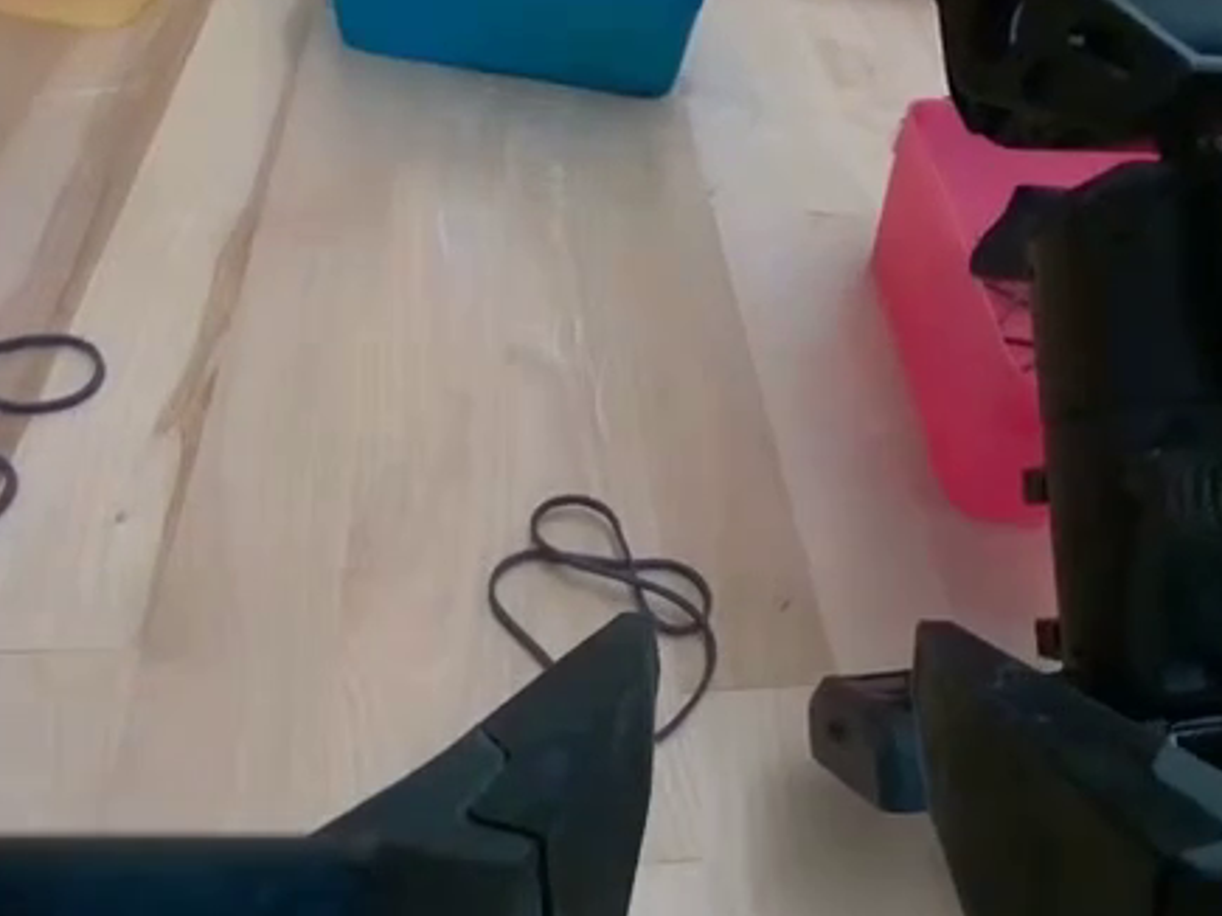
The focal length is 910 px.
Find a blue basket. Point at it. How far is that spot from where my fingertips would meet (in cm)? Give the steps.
Where the fingertips would meet: at (797, 649), depth ≈ 10.9 cm
Blue basket: at (574, 35), depth ≈ 44.4 cm
Ahead = object depth − fingertip depth = 44.4 − 10.9 = 33.5 cm
Right of the fingertips ≈ -7.7 cm
Down from the fingertips ≈ -24.4 cm
Total distance = √(ahead² + right² + down²) = √(33.5² + (-7.7)² + (-24.4)²) = 42.2 cm
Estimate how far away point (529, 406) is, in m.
0.316
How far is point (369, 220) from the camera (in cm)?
36.3
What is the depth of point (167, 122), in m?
0.376
